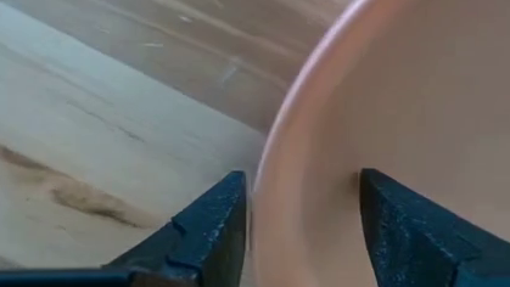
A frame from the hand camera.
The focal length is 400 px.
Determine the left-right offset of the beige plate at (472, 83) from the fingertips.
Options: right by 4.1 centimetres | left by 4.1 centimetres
right by 4.1 centimetres
